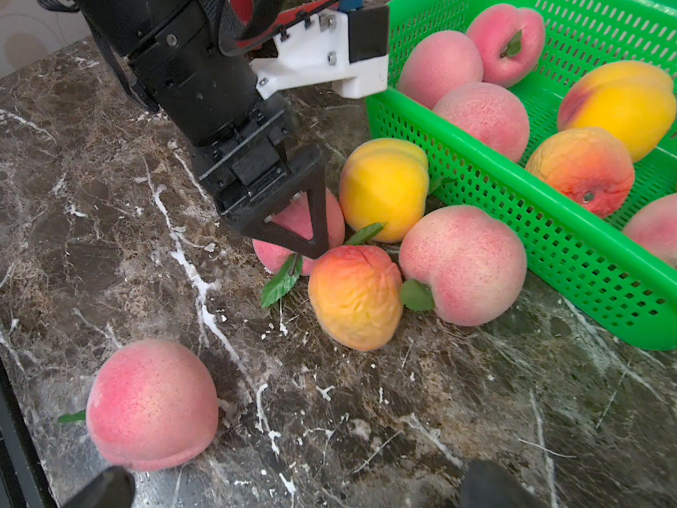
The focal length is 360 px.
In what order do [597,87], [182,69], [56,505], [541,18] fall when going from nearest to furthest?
[182,69] → [56,505] → [597,87] → [541,18]

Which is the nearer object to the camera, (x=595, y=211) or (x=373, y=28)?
(x=373, y=28)

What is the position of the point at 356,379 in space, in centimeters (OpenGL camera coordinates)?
(1.2, -8.9, -27.2)

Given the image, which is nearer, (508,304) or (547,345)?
(508,304)

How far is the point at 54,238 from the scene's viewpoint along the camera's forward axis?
33.5 cm

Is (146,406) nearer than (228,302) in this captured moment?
Yes

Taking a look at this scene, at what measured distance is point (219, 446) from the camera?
0.802 ft

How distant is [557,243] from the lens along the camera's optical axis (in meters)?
0.270

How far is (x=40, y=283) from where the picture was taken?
1.010ft

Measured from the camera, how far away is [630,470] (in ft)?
0.815

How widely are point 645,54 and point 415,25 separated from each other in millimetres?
210

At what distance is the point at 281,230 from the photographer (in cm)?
24.3

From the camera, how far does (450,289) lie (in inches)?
9.62

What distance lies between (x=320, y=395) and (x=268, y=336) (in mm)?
61

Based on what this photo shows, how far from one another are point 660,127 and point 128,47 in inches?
15.36

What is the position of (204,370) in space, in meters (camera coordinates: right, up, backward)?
(-0.092, -0.074, -0.233)

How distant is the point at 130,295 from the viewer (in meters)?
0.304

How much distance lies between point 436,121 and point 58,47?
25.30 inches

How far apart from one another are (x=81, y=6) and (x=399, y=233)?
228mm

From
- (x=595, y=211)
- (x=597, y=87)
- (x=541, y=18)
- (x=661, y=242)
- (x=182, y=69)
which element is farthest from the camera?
(x=541, y=18)

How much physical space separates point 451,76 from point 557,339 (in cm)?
22.9

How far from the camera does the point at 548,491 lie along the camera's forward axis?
24.0 cm

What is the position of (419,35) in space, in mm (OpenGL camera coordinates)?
(80, 207, -391)
